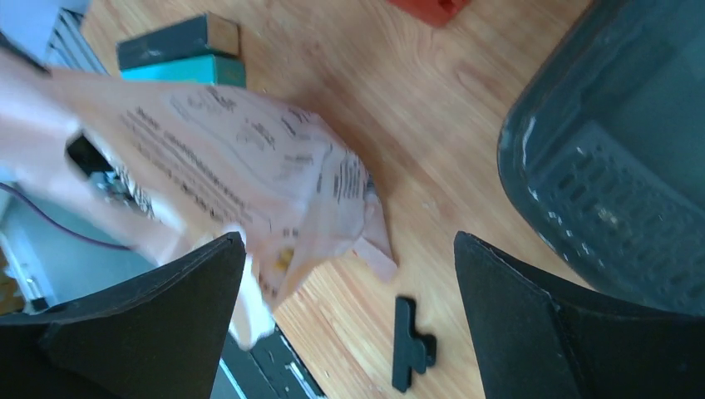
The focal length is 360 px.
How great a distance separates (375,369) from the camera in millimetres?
393

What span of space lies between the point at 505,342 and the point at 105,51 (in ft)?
2.345

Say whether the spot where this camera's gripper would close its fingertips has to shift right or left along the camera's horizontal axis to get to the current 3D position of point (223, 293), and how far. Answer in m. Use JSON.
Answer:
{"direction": "left", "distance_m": 0.038}

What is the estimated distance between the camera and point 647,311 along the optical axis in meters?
0.067

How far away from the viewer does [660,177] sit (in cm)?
21.0

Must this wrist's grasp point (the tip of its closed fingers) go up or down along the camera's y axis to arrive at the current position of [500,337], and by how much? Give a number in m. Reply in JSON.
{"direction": "down", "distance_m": 0.022}

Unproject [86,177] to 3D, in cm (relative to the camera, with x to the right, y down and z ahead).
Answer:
(-13.2, -1.0, 17.7)

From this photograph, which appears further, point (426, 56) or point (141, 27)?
point (141, 27)

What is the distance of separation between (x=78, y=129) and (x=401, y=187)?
263 mm

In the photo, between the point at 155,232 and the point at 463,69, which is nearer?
the point at 155,232

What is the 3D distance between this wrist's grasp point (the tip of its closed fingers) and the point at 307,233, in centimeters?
10.3

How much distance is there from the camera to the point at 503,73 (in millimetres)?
305

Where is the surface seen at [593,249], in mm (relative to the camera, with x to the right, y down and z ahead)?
(154, 33, 223)

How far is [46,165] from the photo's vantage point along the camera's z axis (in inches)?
6.72

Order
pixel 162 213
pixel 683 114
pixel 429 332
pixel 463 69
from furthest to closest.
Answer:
pixel 429 332 > pixel 463 69 > pixel 683 114 > pixel 162 213

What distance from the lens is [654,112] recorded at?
25.7cm

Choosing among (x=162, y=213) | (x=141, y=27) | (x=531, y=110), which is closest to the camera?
(x=162, y=213)

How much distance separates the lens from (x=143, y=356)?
0.256 ft

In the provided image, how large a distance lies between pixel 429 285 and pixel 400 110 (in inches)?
6.94

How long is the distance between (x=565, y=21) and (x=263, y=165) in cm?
26.2

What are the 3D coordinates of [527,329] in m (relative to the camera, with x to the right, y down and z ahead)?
(0.044, 0.032, 0.087)

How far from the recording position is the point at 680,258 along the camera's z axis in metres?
0.204

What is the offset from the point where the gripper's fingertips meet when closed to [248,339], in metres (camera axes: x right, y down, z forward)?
(-0.055, 0.067, 0.064)

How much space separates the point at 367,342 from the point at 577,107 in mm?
304

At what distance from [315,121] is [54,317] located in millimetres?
277

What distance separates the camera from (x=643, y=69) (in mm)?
257

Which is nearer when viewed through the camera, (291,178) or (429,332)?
(291,178)
